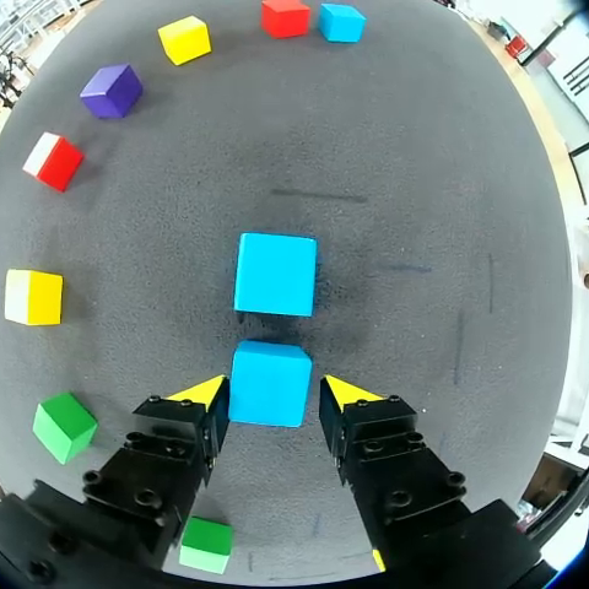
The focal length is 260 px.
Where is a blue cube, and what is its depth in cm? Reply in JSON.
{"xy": [271, 382], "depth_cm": 9.4}
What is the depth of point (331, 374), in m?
0.12
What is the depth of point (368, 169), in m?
0.13
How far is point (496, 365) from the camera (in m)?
0.13
